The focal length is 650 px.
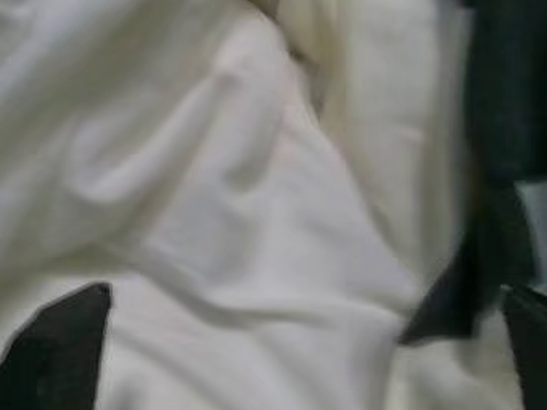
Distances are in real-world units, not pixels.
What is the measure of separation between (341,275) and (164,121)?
59 mm

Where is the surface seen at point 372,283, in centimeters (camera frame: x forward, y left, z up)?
(16.5, -2.5, -2.0)

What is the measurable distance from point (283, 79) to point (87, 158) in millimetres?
58

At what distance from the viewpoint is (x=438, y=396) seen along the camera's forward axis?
15.6 cm

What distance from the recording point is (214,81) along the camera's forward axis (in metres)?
0.16

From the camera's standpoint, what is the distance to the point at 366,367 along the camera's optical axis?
0.16 meters

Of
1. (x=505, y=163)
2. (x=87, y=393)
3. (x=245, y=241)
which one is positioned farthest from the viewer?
(x=245, y=241)

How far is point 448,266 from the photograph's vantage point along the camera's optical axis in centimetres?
16.0

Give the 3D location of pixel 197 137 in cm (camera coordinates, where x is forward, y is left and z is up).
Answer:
(15.9, 1.9, 1.7)

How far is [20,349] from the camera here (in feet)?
0.27

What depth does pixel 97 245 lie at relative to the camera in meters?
0.16

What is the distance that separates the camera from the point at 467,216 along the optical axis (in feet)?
0.51

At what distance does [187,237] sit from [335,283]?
39 millimetres

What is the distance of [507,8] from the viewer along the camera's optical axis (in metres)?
0.14

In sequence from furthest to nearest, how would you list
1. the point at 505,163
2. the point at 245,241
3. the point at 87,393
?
the point at 245,241
the point at 505,163
the point at 87,393

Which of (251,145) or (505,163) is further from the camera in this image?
(251,145)

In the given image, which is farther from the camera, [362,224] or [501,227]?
[362,224]

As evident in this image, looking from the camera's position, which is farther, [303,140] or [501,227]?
[303,140]

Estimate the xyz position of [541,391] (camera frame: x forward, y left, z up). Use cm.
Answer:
(9.5, -3.9, -2.7)

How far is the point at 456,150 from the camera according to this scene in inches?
6.21

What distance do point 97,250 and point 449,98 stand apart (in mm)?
95

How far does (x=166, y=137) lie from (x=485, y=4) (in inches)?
3.03
